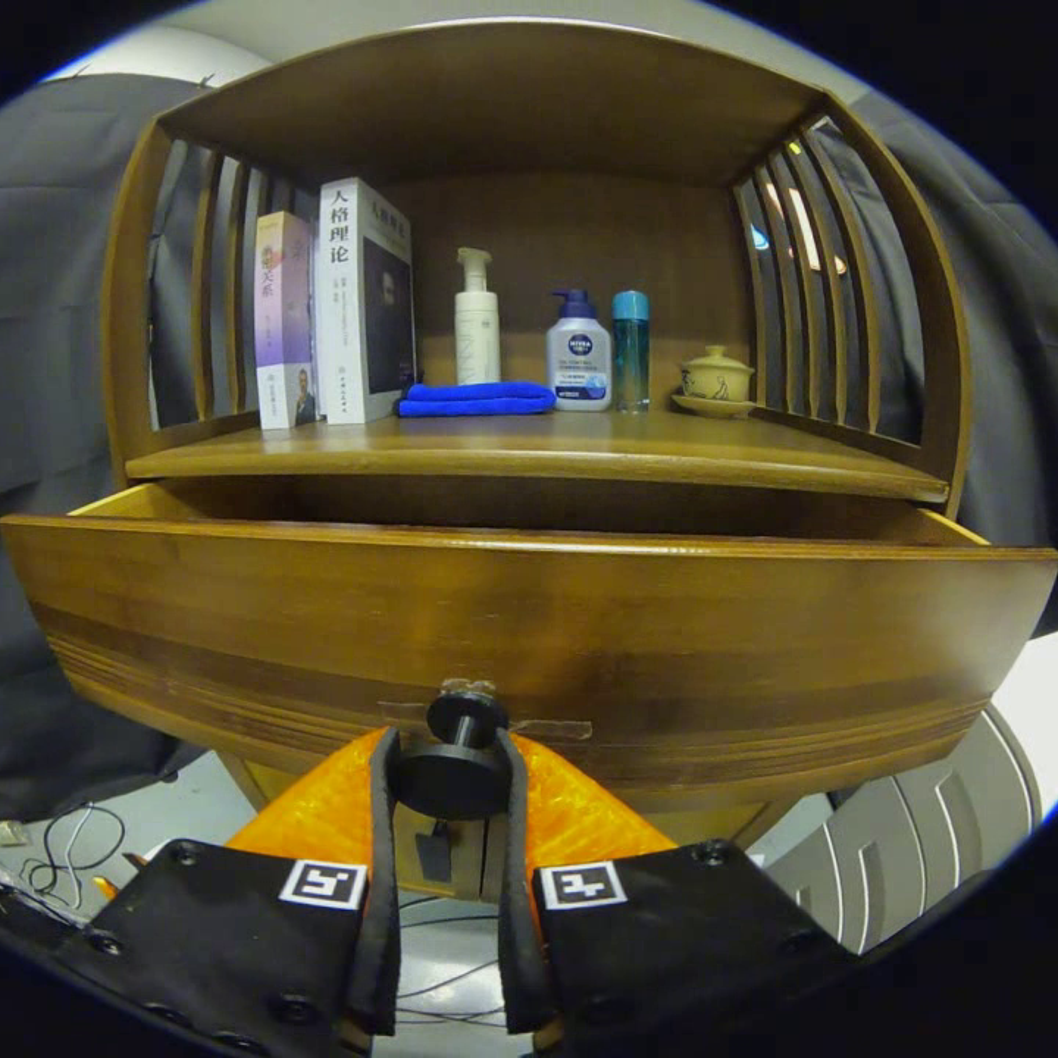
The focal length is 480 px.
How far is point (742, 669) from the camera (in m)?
0.126
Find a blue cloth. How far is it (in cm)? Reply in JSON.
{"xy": [476, 398], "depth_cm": 39.1}
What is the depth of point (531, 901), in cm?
5.9
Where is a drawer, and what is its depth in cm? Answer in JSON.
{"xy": [535, 632], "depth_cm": 13.4}
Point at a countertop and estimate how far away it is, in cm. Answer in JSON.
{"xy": [535, 448], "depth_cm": 23.4}
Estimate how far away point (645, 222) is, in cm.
40.9
